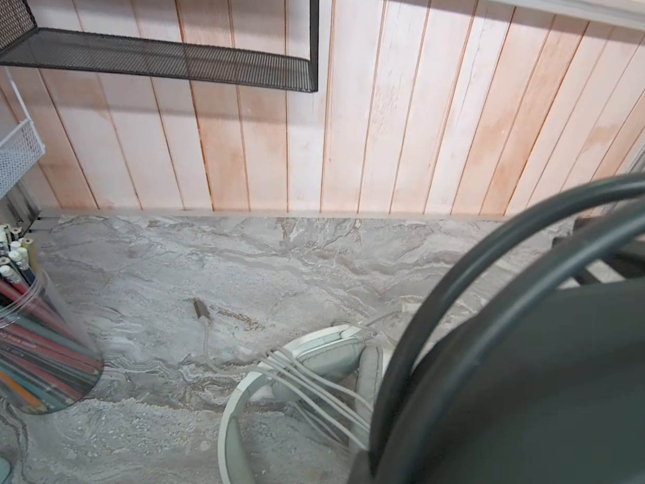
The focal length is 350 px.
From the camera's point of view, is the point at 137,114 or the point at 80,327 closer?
the point at 80,327

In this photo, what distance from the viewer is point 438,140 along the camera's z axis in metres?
0.656

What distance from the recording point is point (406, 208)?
0.744m

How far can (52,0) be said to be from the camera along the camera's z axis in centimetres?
52.2

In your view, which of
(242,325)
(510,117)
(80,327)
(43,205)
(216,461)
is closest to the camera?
(216,461)

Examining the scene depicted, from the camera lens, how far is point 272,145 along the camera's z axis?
64.8 centimetres

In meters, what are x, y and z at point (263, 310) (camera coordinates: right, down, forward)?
(-0.081, 0.096, 0.530)

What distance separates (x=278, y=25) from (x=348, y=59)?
0.108 m

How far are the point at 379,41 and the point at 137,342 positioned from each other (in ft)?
1.728

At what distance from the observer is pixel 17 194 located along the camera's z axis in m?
0.656

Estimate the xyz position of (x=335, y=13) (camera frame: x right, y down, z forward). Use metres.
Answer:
(0.025, -0.308, 0.536)

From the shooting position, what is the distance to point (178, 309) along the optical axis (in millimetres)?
527

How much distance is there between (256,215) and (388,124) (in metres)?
0.288

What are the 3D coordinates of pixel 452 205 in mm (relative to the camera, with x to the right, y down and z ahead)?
(290, -75, 746)

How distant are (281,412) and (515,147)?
62.6 centimetres

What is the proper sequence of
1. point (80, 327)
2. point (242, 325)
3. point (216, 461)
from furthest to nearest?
1. point (242, 325)
2. point (80, 327)
3. point (216, 461)

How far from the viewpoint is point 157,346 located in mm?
485

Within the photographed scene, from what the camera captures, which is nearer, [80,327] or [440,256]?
[80,327]

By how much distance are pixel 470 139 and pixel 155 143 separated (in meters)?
0.553

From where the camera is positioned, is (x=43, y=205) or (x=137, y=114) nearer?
(x=137, y=114)

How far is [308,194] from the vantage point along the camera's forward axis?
0.710 m

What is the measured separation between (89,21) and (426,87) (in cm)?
48.0

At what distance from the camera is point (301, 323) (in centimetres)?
51.4
